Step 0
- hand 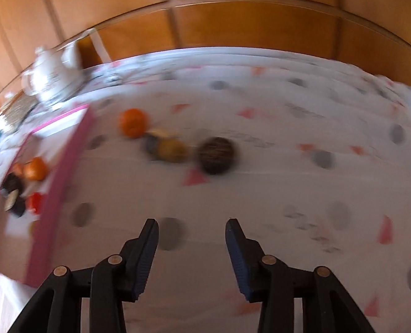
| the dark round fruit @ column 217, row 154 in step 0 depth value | 18.3 centimetres |
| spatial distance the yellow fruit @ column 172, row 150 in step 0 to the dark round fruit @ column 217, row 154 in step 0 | 4.7 centimetres |
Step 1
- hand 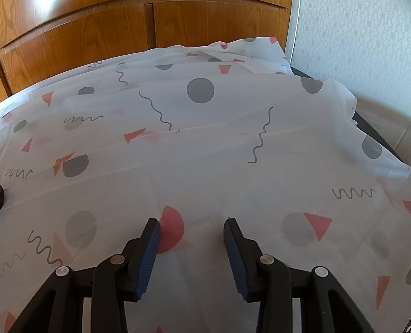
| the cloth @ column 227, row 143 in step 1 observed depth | 18.1 centimetres |
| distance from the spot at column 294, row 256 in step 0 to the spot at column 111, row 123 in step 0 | 30.3 centimetres |
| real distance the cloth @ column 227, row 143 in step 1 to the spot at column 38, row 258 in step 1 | 19.7 centimetres |
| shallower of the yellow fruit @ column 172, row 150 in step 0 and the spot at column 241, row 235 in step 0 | the spot at column 241, row 235 in step 0 |
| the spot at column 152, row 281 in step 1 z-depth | 9.6 centimetres |
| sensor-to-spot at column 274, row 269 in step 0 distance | 6.8 centimetres |
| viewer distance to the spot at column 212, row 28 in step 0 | 35.2 centimetres |
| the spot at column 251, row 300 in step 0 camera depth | 6.2 centimetres |
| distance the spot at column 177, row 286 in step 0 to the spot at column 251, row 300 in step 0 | 8.5 centimetres |
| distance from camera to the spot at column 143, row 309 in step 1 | 8.3 centimetres |
